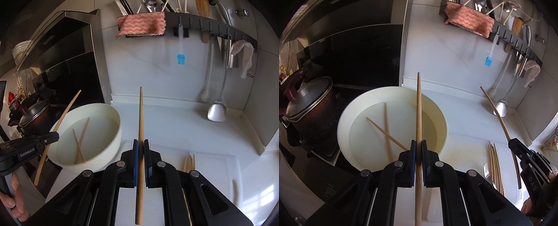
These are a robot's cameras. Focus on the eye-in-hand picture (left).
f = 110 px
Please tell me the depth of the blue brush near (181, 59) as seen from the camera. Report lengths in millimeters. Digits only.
314
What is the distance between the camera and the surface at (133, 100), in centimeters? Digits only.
54.0
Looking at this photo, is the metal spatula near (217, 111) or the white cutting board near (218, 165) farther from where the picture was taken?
metal spatula
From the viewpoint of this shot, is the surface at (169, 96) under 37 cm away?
nope
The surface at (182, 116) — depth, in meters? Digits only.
0.437
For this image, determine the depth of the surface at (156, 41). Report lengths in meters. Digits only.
0.347
